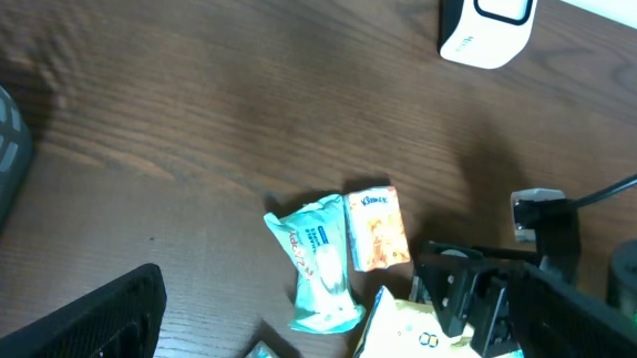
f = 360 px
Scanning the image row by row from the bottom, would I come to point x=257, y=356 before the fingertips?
yes

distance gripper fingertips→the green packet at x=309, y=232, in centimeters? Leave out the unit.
22.3

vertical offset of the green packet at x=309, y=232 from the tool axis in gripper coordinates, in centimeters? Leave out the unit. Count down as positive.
12.4

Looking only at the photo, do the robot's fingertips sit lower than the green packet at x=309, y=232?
yes

